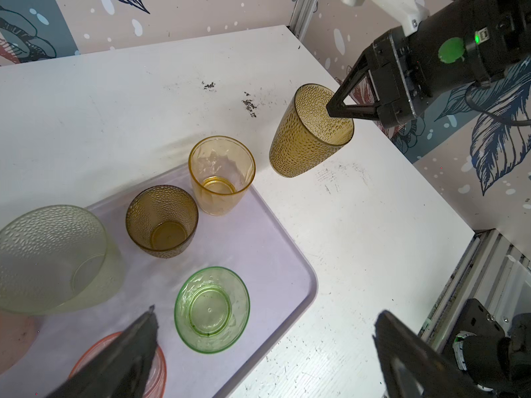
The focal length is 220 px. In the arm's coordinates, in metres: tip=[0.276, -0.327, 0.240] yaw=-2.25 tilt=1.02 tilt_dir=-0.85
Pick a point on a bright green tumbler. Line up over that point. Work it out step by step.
Bright green tumbler: at (212, 308)
Where the gripper would land: (214, 330)
Error right in the picture ~ -0.005 m
Error up in the picture ~ 0.023 m
Picture right, in the arm's axes = (cos(yaw), sin(yaw)) = (cos(-2.25), sin(-2.25)) = (-0.628, -0.778)
Picture up, in the arm's axes = (-sin(yaw), cos(yaw)) = (0.778, -0.628)
Move = error right * picture right + error up * picture up = -0.005 * (-0.628, -0.778) + 0.023 * (0.778, -0.628) = (0.021, -0.011) m
New position = tip + move = (0.276, -0.327) + (0.021, -0.011) = (0.297, -0.338) m
Distance to move = sqrt(0.021**2 + (-0.011)**2) = 0.024 m
Already lined up (within 0.02 m)? 0.024 >= 0.02, so no
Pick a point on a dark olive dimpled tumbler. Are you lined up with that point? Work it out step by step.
Dark olive dimpled tumbler: at (307, 138)
Where the gripper would land: (214, 330)
Error right in the picture ~ 0.063 m
Error up in the picture ~ 0.164 m
Picture right, in the arm's axes = (cos(yaw), sin(yaw)) = (cos(-2.25), sin(-2.25)) = (-0.628, -0.778)
Picture up, in the arm's axes = (-sin(yaw), cos(yaw)) = (0.778, -0.628)
Move = error right * picture right + error up * picture up = 0.063 * (-0.628, -0.778) + 0.164 * (0.778, -0.628) = (0.088, -0.152) m
New position = tip + move = (0.276, -0.327) + (0.088, -0.152) = (0.364, -0.479) m
Distance to move = sqrt(0.088**2 + (-0.152)**2) = 0.176 m
Lined up (within 0.02 m)? 0.176 >= 0.02, so no
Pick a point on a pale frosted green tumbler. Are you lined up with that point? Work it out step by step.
Pale frosted green tumbler: at (48, 258)
Where the gripper would land: (214, 330)
Error right in the picture ~ -0.168 m
Error up in the picture ~ 0.056 m
Picture right, in the arm's axes = (cos(yaw), sin(yaw)) = (cos(-2.25), sin(-2.25)) = (-0.628, -0.778)
Picture up, in the arm's axes = (-sin(yaw), cos(yaw)) = (0.778, -0.628)
Move = error right * picture right + error up * picture up = -0.168 * (-0.628, -0.778) + 0.056 * (0.778, -0.628) = (0.149, 0.096) m
New position = tip + move = (0.276, -0.327) + (0.149, 0.096) = (0.425, -0.231) m
Distance to move = sqrt(0.149**2 + 0.096**2) = 0.177 m
Lined up (within 0.02 m)? 0.177 >= 0.02, so no
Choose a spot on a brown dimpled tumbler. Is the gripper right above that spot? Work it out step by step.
Brown dimpled tumbler: at (161, 221)
Where the gripper would land: (214, 330)
Error right in the picture ~ -0.086 m
Error up in the picture ~ 0.124 m
Picture right, in the arm's axes = (cos(yaw), sin(yaw)) = (cos(-2.25), sin(-2.25)) = (-0.628, -0.778)
Picture up, in the arm's axes = (-sin(yaw), cos(yaw)) = (0.778, -0.628)
Move = error right * picture right + error up * picture up = -0.086 * (-0.628, -0.778) + 0.124 * (0.778, -0.628) = (0.150, -0.011) m
New position = tip + move = (0.276, -0.327) + (0.150, -0.011) = (0.426, -0.338) m
Distance to move = sqrt(0.150**2 + (-0.011)**2) = 0.150 m
Lined up (within 0.02 m)? 0.150 >= 0.02, so no
